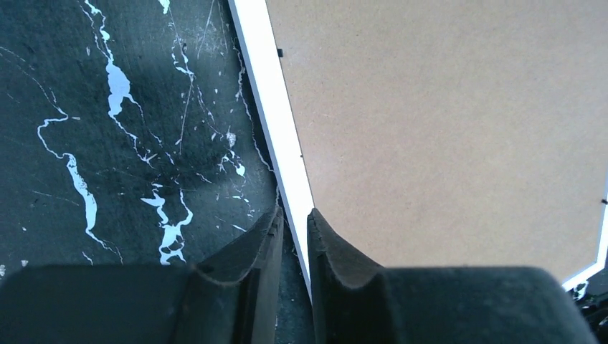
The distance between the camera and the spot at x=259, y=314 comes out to 6.2 centimetres.
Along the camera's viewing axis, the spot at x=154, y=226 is 20.0 centimetres out.
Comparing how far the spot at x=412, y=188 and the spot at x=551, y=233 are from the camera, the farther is the spot at x=551, y=233.
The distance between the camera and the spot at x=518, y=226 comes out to 31.2 centimetres.
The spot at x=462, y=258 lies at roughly 30.1 centimetres from the camera.
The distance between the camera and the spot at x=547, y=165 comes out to 29.6 centimetres.
